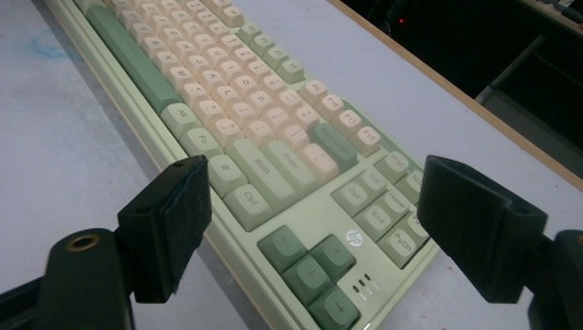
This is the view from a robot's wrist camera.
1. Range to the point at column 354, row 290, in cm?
15
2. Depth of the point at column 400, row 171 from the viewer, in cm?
20
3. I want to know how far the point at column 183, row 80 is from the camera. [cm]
20
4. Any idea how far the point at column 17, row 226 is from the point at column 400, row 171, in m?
0.21
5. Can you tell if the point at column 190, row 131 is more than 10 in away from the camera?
nope
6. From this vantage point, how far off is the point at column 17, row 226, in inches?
5
